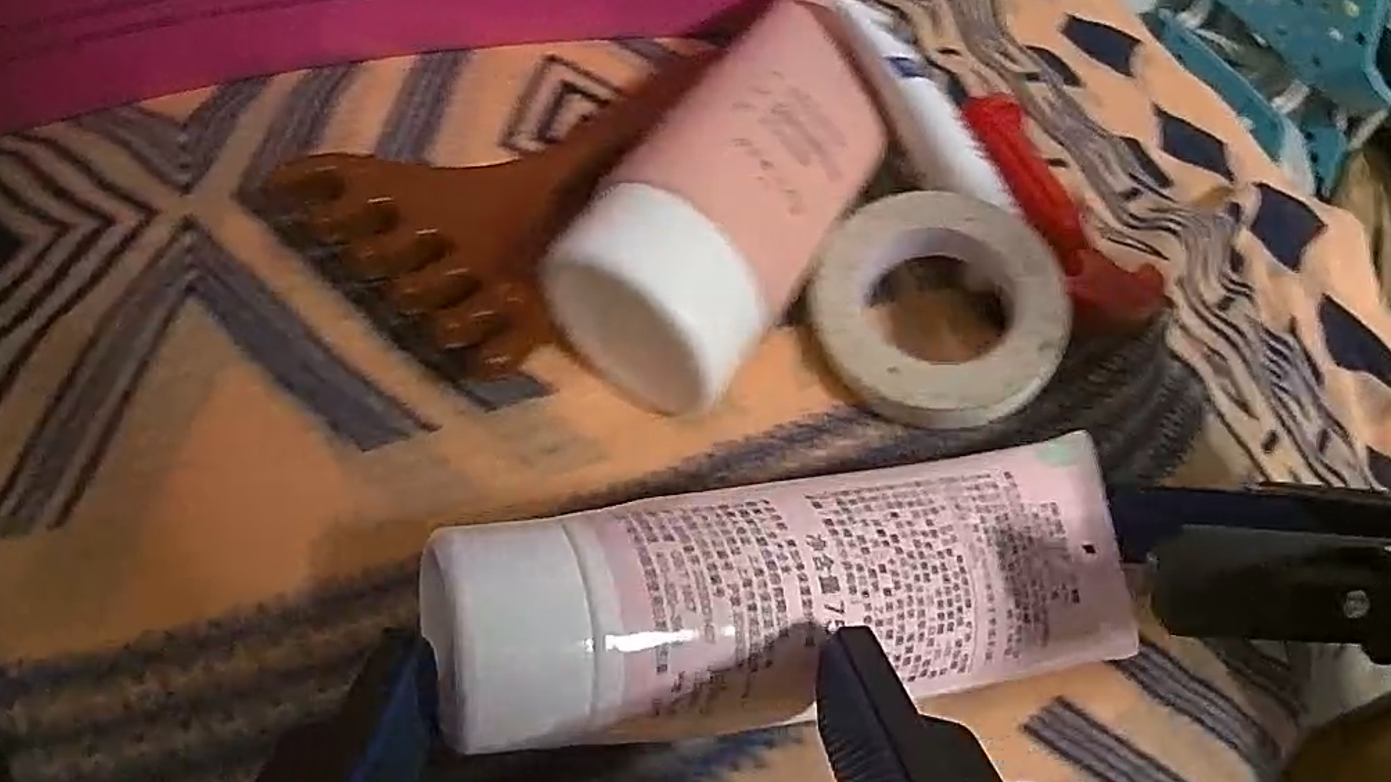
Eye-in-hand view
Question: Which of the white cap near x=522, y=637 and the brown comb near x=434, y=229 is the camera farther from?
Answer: The brown comb.

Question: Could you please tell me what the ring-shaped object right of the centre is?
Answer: It looks like a roll of whitish tape.

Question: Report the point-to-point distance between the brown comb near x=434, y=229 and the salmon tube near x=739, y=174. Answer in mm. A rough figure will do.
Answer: 63 mm.

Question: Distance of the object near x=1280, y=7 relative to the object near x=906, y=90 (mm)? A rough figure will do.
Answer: 842 mm.

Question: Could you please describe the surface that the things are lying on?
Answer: They are lying on an orange-toned fabric with dark geometric patterns.

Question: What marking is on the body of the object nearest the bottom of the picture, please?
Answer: Rows of small dark printed text

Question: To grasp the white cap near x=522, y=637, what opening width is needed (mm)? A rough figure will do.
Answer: 22 mm.

